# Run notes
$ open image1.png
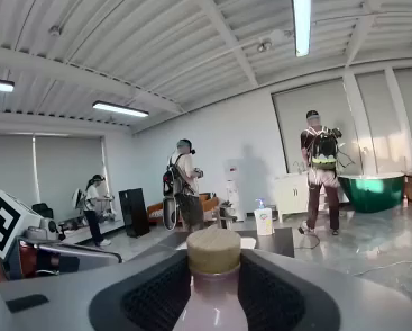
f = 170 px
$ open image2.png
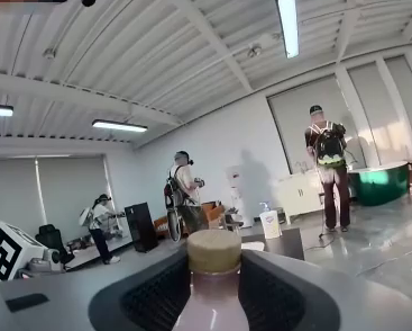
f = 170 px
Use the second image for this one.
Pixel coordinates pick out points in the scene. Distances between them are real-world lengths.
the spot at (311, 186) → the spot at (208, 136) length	8.2 feet
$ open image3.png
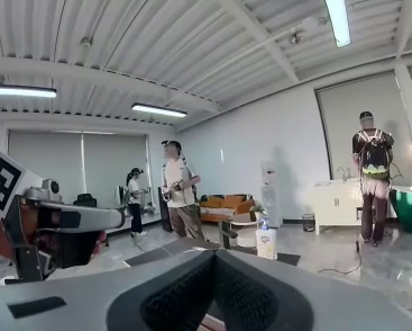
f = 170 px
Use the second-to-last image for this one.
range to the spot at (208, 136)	13.1 feet
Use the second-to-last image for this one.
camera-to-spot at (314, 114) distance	6.5 feet
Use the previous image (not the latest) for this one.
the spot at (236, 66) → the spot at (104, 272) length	14.1 feet
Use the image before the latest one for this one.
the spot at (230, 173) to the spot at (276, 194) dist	3.5 feet
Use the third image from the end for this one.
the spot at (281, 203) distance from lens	9.2 feet
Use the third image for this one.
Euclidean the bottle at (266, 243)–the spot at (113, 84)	9.1 feet
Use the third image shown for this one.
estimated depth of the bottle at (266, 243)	2.2 feet
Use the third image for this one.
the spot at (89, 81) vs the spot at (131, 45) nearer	the spot at (131, 45)
